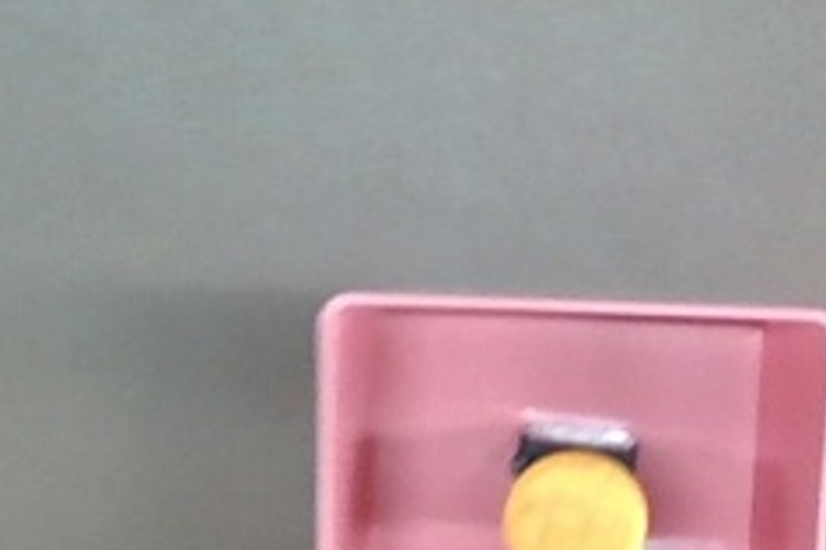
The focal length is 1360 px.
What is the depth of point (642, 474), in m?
0.450
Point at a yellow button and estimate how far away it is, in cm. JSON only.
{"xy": [579, 513], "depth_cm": 36.6}
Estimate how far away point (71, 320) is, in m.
0.442
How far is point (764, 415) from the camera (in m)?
0.439
